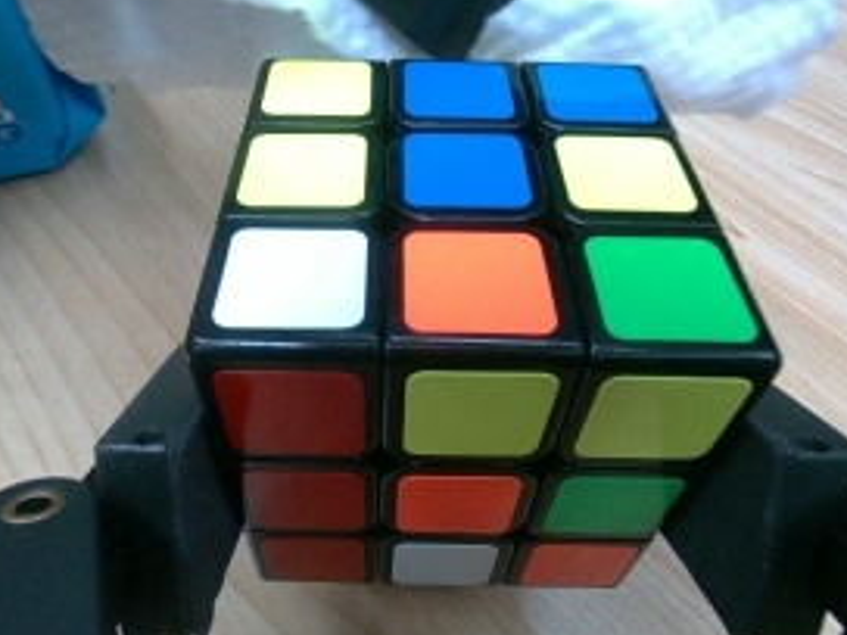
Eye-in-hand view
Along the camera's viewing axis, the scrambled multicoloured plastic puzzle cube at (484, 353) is 56 millimeters out.
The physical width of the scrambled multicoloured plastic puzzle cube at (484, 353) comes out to 48 millimeters.
